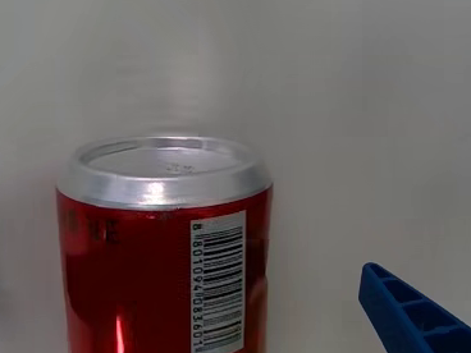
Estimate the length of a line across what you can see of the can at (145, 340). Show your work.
Actual span ≈ 4.6 cm
Edges: (69, 340), (264, 340)
Span in pixels = 264 - 69 = 195 px
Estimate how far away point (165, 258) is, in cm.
10.0
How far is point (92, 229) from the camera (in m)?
0.103
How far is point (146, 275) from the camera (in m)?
0.101
